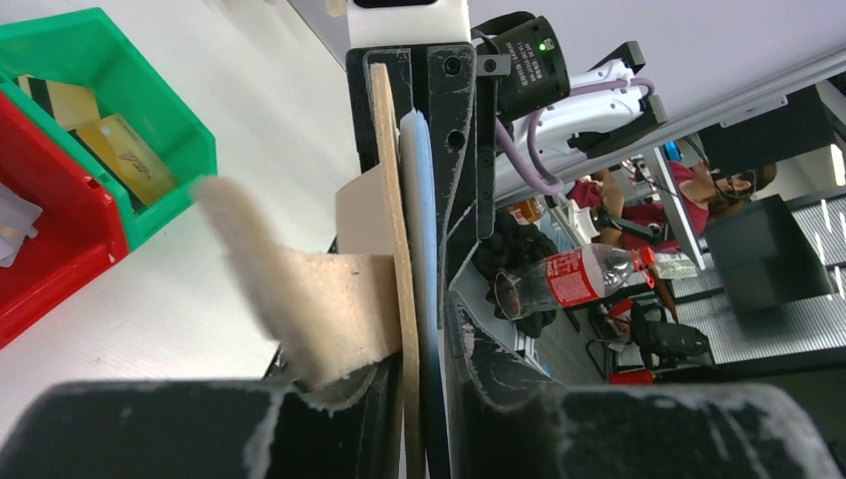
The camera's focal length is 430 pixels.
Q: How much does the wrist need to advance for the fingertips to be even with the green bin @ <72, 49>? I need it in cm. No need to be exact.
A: 29
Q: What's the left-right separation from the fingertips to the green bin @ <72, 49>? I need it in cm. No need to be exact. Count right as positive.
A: -31
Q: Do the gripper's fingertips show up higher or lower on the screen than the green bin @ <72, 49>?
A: lower
